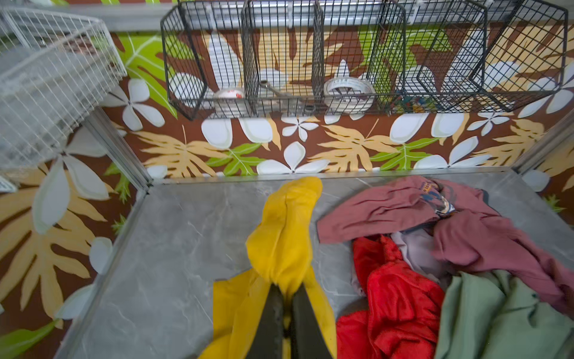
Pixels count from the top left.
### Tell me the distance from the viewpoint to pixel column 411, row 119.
The depth is 20.7 in.

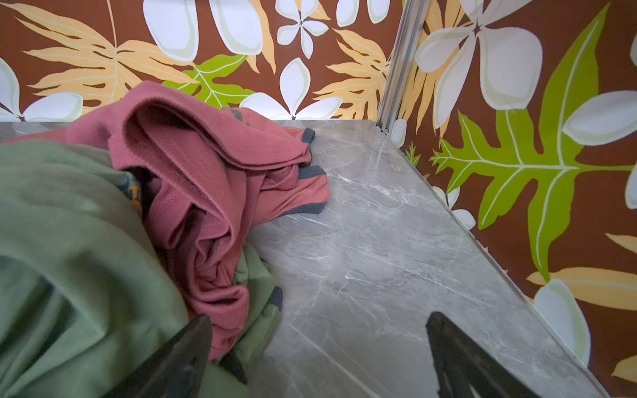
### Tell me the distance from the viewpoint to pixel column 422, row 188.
The depth is 13.6 in.

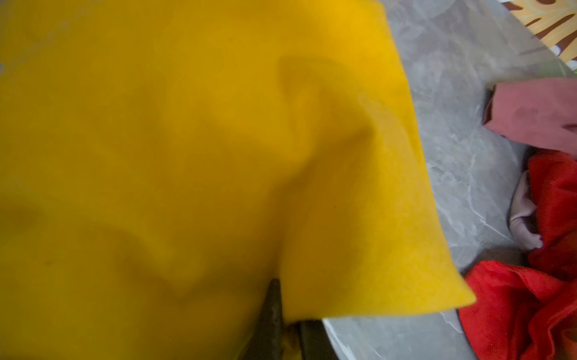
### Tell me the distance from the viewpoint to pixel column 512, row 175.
The depth is 9.5 in.

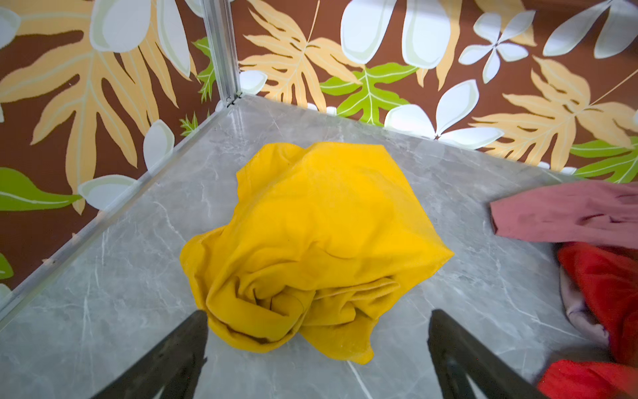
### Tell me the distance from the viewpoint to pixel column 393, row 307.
The depth is 9.6 in.

